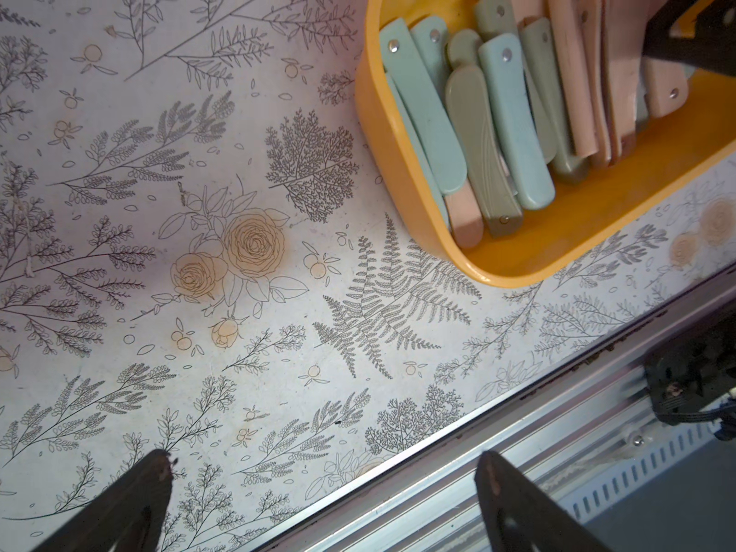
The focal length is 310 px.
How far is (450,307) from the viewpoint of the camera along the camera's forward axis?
0.240 meters

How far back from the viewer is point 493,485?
89 millimetres

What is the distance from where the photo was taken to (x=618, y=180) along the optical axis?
214 millimetres

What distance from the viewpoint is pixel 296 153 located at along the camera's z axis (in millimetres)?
193

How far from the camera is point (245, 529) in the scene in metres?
0.210

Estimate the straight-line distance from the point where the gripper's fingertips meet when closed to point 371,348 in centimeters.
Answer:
13.2

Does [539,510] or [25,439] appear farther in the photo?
[25,439]

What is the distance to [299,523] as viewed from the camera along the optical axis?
22.4cm

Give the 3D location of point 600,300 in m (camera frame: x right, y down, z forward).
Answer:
(0.190, 0.020, 0.282)

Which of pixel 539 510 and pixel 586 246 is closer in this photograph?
pixel 539 510

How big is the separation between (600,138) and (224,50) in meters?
0.242

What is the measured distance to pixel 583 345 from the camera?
28.3 cm

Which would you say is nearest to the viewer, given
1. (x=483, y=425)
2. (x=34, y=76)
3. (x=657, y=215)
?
(x=34, y=76)

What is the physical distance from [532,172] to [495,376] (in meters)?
0.146

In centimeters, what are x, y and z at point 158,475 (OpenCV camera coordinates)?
(-5.7, 5.1, 7.5)

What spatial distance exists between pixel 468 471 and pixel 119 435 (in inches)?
10.27

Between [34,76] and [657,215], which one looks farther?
[657,215]

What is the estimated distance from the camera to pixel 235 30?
0.575 feet

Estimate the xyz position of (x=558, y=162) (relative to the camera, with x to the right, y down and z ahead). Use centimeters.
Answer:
(12.4, -7.0, 22.4)

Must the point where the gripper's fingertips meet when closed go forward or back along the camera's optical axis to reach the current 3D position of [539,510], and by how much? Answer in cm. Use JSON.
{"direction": "back", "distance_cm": 1.9}

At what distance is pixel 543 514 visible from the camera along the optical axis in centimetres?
7.2

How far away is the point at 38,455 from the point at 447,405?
280mm

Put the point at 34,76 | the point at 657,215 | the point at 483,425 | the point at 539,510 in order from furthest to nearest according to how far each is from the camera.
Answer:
1. the point at 657,215
2. the point at 483,425
3. the point at 34,76
4. the point at 539,510

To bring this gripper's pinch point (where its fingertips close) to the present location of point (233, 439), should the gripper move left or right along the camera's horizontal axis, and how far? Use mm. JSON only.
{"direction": "left", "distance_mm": 82}

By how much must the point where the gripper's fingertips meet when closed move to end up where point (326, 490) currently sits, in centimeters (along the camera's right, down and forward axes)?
(-2.0, 9.9, 13.4)

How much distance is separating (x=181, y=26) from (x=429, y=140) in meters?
0.154

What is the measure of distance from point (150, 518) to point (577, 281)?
1.000 feet
